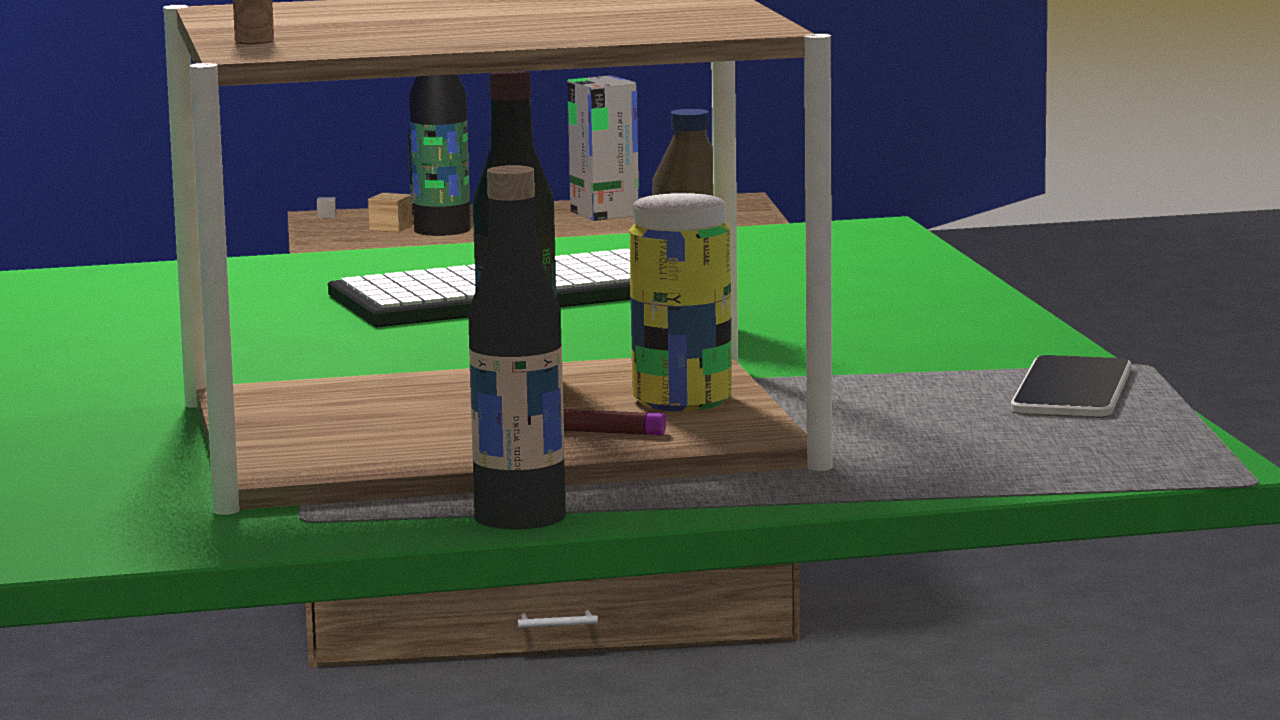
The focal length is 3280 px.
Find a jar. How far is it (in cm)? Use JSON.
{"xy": [680, 302], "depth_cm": 232.4}
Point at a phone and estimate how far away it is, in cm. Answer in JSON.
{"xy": [1071, 386], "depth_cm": 242.1}
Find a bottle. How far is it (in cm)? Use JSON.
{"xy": [516, 368], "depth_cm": 209.7}
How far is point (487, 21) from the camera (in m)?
2.275
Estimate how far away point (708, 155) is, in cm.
260.6
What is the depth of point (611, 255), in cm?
286.2
